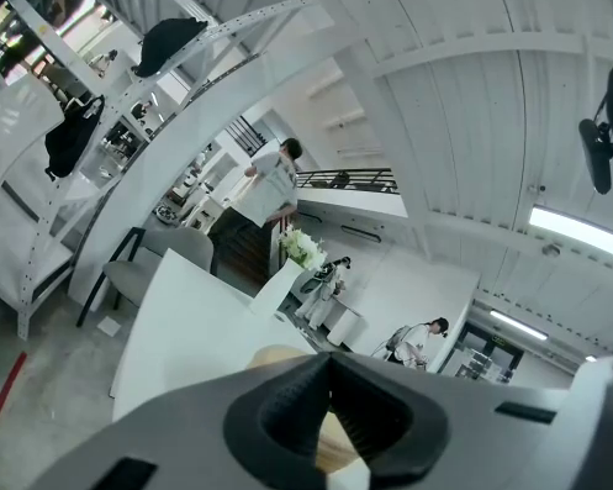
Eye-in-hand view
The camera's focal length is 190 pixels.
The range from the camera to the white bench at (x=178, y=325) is 0.29 m.
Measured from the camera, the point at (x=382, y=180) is 3.70 m away.
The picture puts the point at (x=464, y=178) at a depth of 1.59 m.
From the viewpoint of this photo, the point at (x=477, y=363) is 2.71 m away.
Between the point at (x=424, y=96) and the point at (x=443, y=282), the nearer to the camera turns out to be the point at (x=424, y=96).
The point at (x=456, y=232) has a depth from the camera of 2.08 m.
